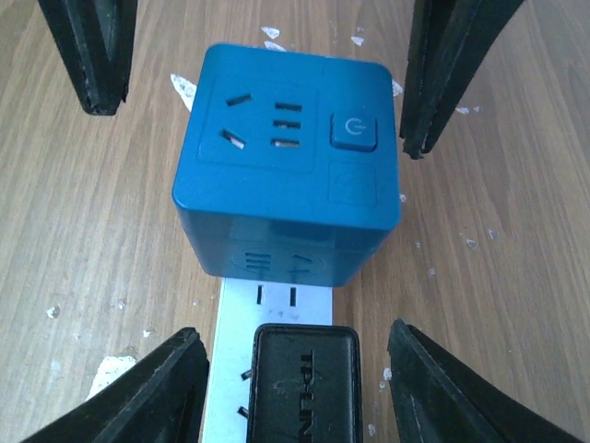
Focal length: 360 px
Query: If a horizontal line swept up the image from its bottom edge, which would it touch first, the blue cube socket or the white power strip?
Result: the white power strip
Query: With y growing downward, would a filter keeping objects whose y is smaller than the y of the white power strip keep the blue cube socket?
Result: yes
